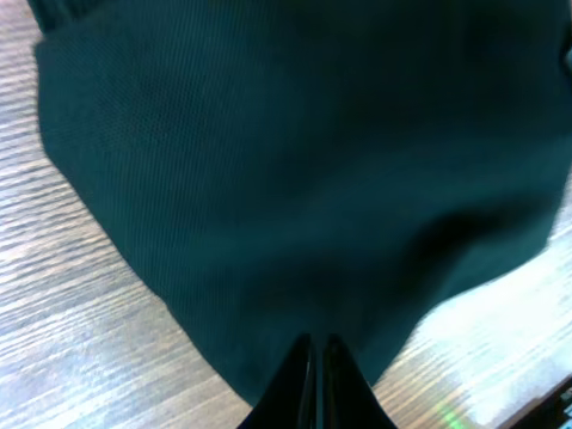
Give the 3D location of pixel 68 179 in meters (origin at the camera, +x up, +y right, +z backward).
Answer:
(0.011, -0.071, -0.134)

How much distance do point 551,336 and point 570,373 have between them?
101 millimetres

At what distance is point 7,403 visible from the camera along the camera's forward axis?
0.155 m

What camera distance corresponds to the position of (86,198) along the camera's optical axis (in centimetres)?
13.7

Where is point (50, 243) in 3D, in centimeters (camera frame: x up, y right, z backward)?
(-1.0, -8.0, -14.0)

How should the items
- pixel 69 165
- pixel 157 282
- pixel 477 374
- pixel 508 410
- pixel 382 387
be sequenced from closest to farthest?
pixel 69 165, pixel 157 282, pixel 382 387, pixel 477 374, pixel 508 410

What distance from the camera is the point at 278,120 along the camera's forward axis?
14.4 centimetres

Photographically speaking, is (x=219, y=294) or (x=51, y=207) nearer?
(x=51, y=207)

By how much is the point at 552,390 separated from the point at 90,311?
444 mm

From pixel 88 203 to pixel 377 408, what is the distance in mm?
117

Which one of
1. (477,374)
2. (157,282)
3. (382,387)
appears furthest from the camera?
(477,374)

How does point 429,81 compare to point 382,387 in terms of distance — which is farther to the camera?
point 382,387

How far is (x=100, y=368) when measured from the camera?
165 mm

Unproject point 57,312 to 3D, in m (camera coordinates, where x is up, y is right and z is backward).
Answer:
(-0.036, -0.083, -0.150)

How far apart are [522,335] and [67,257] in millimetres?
330

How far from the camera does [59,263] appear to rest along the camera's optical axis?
144 millimetres

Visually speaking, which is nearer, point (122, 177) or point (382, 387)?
point (122, 177)

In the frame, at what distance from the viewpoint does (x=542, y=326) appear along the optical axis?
0.316 meters

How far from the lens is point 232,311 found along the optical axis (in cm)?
16.6

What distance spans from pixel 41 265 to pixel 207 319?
6.2cm

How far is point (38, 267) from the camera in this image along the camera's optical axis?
0.142 m

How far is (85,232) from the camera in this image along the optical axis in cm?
14.4

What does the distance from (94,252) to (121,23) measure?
0.079m
